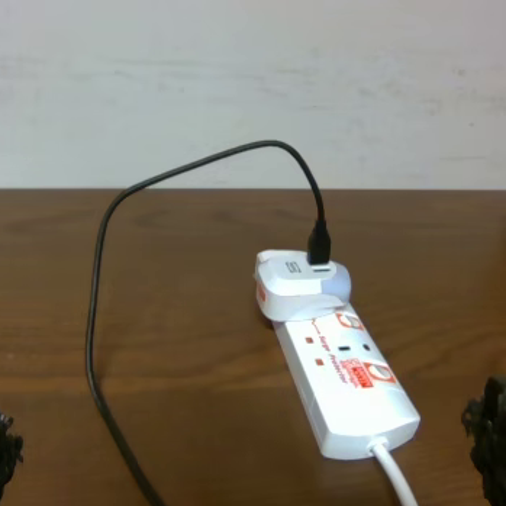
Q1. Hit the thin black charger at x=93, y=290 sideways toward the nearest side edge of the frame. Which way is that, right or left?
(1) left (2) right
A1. 1

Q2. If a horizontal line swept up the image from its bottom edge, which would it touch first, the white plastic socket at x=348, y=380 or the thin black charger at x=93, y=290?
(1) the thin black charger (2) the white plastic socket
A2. 2

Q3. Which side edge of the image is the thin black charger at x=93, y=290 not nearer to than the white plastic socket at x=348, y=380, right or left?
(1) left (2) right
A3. 2

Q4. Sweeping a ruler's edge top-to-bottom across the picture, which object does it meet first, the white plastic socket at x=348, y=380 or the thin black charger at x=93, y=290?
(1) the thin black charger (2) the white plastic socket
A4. 1

